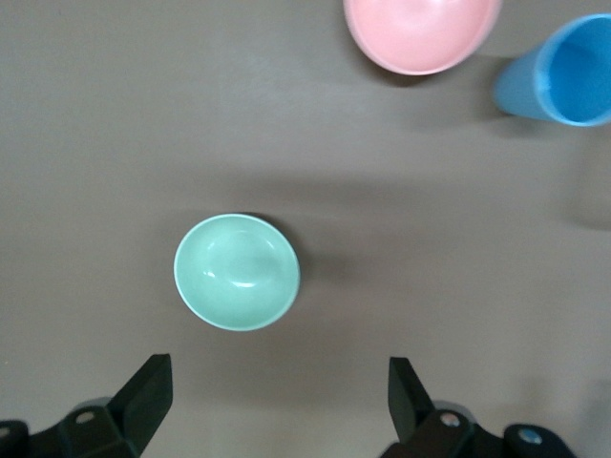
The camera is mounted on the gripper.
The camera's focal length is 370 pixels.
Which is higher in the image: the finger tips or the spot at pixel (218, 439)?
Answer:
the finger tips
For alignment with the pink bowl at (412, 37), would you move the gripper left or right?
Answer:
right
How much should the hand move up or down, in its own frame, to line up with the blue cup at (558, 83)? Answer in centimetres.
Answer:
up 18.4 centimetres
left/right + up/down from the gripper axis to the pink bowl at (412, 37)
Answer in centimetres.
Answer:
right 11.9 centimetres and up 22.9 centimetres
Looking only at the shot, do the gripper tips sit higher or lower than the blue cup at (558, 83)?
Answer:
lower
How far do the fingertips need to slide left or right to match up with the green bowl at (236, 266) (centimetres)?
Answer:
left 7.3 centimetres
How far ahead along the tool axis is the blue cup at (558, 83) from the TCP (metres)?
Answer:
0.229 metres
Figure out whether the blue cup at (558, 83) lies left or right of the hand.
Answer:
right
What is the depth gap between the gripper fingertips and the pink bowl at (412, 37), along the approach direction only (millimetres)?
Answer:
234 millimetres
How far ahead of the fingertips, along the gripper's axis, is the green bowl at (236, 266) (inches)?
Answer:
11.1 inches
